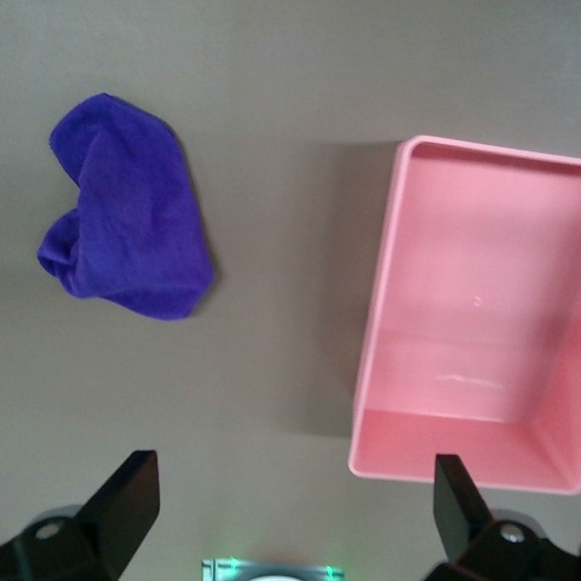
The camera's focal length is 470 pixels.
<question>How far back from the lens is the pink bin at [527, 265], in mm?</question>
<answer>481 mm</answer>
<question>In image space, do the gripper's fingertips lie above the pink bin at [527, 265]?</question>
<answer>no</answer>
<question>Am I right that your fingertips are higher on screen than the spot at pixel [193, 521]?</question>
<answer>yes</answer>
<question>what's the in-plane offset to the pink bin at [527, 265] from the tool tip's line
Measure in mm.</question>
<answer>right by 215 mm / up by 50 mm</answer>
